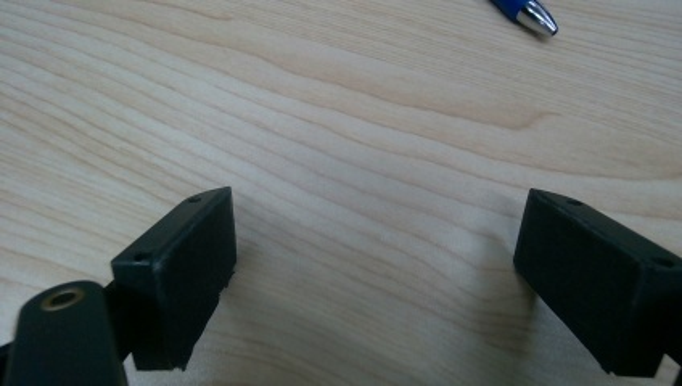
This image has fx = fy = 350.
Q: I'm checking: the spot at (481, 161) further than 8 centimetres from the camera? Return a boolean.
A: True
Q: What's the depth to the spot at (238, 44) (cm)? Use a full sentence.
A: Looking through the camera, the spot at (238, 44) is about 14.3 centimetres away.
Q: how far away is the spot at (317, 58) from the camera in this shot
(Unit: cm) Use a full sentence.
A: Measured from the camera, the spot at (317, 58) is 13.9 centimetres away.
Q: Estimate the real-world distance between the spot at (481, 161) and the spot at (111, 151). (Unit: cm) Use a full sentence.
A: Going straight from the spot at (481, 161) to the spot at (111, 151) covers 12.5 centimetres.
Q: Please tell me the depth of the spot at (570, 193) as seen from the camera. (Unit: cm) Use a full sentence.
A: The spot at (570, 193) sits 11.1 centimetres from the camera.
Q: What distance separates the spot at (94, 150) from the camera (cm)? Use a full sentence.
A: The distance from the camera to the spot at (94, 150) is 11.9 centimetres.
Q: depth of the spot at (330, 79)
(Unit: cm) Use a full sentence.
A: The spot at (330, 79) is at a depth of 13.3 centimetres.
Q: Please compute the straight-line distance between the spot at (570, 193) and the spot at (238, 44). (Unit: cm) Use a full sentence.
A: A string stretched from the spot at (570, 193) to the spot at (238, 44) would measure 13.4 centimetres.
